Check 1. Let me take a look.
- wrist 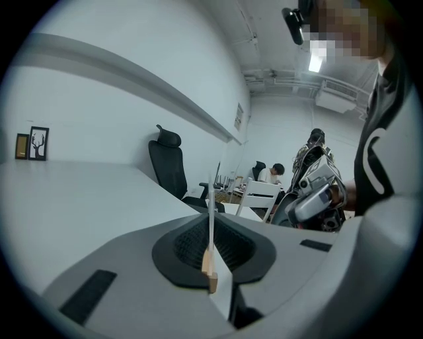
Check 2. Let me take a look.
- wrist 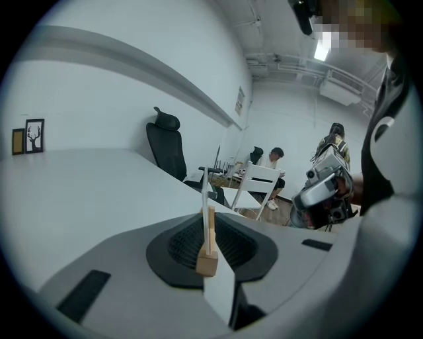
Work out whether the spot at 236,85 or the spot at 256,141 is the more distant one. spot at 256,141
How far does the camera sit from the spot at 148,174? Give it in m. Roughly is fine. 0.4
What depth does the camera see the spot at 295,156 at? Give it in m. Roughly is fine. 1.9
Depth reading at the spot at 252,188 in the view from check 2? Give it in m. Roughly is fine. 0.8
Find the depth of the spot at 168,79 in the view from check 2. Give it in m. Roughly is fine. 0.7
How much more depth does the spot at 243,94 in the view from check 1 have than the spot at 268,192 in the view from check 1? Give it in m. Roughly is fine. 1.2
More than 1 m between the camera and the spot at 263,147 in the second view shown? yes
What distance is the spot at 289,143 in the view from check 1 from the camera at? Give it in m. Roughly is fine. 2.0
